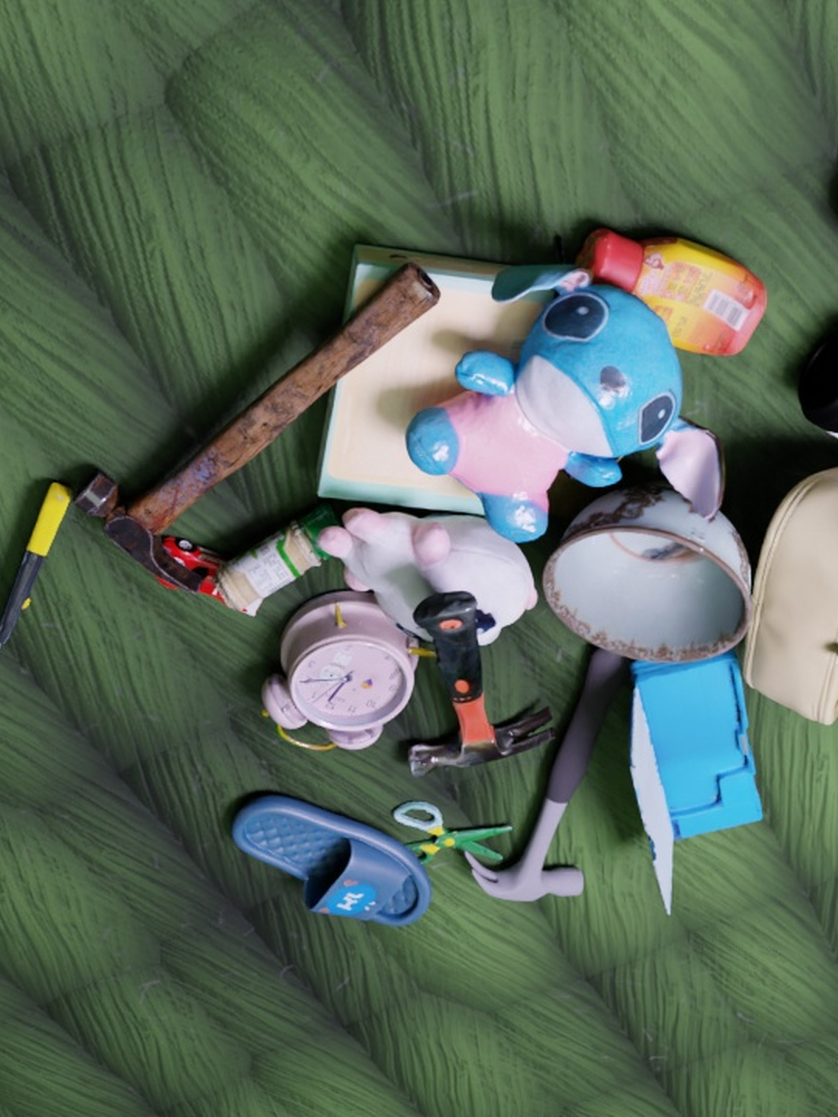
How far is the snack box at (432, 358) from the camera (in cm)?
104.7
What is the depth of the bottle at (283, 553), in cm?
111.6
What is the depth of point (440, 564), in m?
1.048
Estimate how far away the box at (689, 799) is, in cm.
125.1
